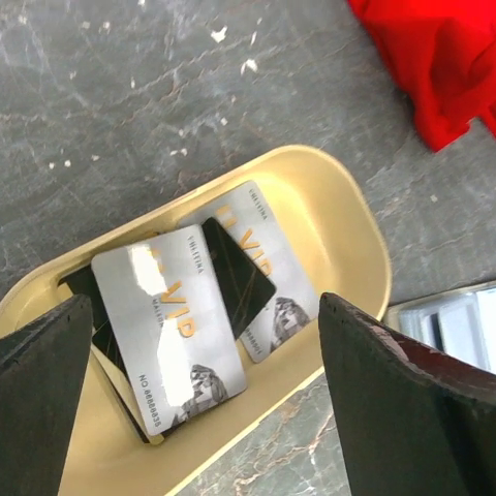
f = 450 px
> The beige tray is how far from the camera?
A) 7.8 inches B) 25.3 inches C) 14.0 inches
A
> How much jaw opening does the silver VIP card at (155, 274) require?
A) 8.9 inches B) 3.5 inches C) 5.6 inches D) 2.2 inches
D
> I need the length of the silver VIP card at (155, 274).
A) 1.7 inches B) 3.3 inches C) 6.7 inches
B
